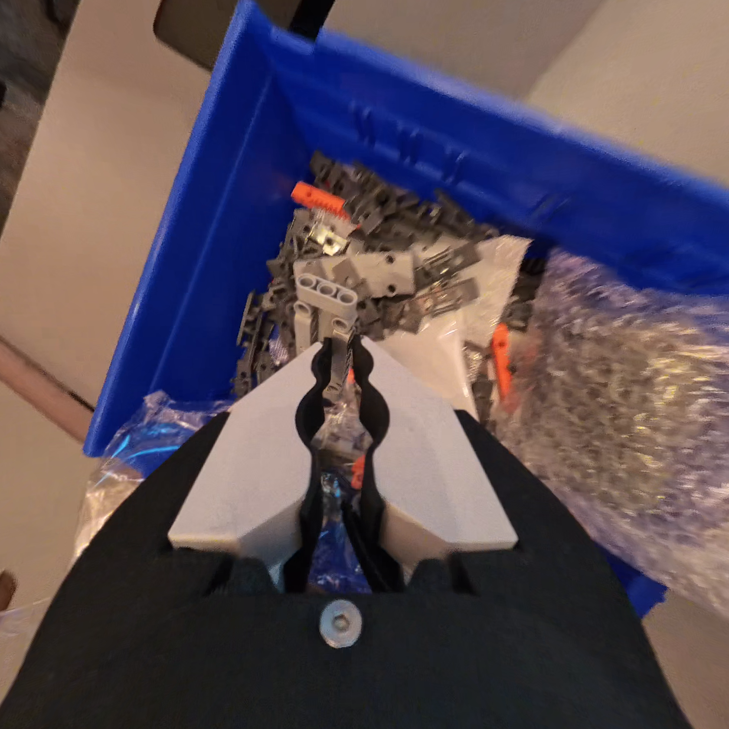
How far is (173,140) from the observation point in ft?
0.834

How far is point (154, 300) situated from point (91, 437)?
7.6 cm

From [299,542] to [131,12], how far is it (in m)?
0.371

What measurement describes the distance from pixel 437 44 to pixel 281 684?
299mm

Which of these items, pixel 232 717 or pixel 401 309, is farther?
pixel 401 309

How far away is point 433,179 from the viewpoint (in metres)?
0.186

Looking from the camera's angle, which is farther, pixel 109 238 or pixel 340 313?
pixel 109 238

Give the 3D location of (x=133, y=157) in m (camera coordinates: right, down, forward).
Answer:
(-0.175, -0.155, 0.260)

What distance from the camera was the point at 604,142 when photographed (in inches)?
4.89

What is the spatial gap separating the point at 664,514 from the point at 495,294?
4.97 inches

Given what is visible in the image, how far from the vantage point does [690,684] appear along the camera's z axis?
0.229 metres

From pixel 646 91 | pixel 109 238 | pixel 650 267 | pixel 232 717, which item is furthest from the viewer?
pixel 109 238

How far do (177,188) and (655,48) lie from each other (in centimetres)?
26.1

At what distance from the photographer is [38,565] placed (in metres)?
0.269

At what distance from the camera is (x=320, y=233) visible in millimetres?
218

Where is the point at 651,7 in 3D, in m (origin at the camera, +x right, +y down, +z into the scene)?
(0.151, -0.189, 0.206)

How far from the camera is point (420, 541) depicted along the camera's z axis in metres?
0.064

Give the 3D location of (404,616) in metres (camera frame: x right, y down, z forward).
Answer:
(0.006, 0.036, 0.049)

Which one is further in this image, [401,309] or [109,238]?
[109,238]

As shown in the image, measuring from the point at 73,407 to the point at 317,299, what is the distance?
27.8 centimetres

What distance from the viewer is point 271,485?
0.072 meters

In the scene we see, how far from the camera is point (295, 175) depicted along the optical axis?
0.213m

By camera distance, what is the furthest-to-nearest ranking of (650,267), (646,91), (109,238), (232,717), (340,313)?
1. (109,238)
2. (646,91)
3. (650,267)
4. (340,313)
5. (232,717)
